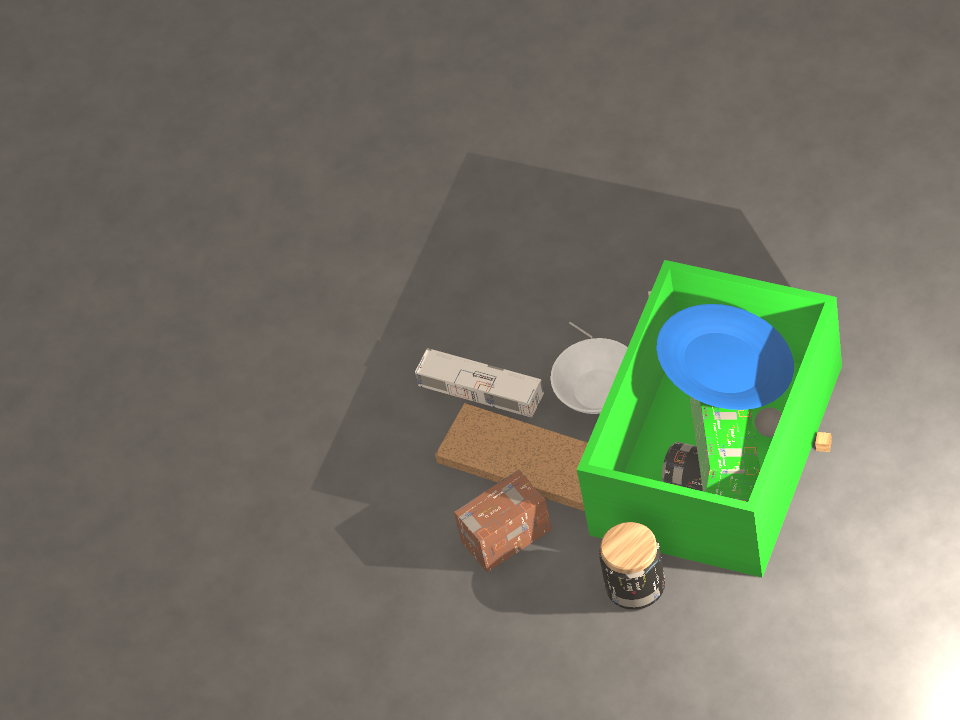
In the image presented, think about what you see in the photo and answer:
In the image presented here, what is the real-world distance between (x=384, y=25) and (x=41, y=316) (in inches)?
29.49

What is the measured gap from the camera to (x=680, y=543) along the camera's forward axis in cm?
492.4

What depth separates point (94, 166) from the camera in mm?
5530

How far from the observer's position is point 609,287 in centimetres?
525.4

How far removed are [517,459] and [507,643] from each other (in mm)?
299

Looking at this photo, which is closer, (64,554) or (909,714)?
(909,714)

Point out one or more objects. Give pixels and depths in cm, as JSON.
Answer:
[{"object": "ball", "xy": [767, 421], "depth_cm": 502.2}, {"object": "box", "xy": [512, 451], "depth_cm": 507.5}]

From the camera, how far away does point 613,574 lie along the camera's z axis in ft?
15.91

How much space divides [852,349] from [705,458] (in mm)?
366

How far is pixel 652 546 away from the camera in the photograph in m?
4.84

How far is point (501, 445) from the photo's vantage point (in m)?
5.08

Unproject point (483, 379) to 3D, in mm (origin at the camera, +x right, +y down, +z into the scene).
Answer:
(5, 29, 5138)

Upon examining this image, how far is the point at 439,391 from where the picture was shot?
5.18 metres

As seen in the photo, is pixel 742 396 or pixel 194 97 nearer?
pixel 742 396

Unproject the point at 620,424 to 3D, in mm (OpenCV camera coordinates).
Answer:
(201, 92, 4977)

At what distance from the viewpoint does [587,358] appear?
203.19 inches

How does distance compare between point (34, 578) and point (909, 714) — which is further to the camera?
point (34, 578)

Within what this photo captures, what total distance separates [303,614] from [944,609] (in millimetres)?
909
